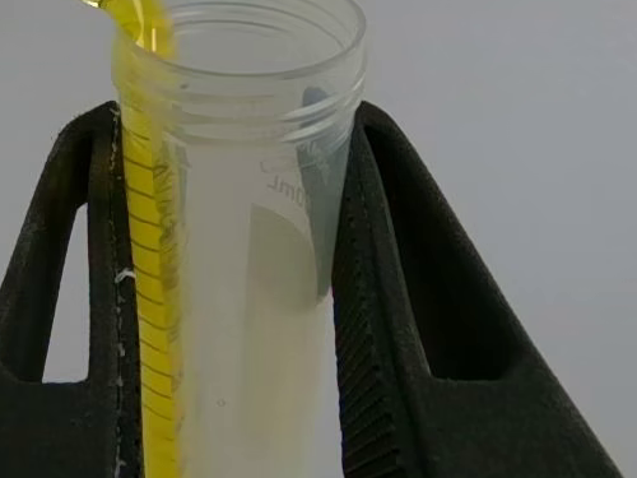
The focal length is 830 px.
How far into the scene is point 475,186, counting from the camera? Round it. 39 centimeters.
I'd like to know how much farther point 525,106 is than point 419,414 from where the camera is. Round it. 29 centimeters.
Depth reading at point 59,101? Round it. 38 centimeters.
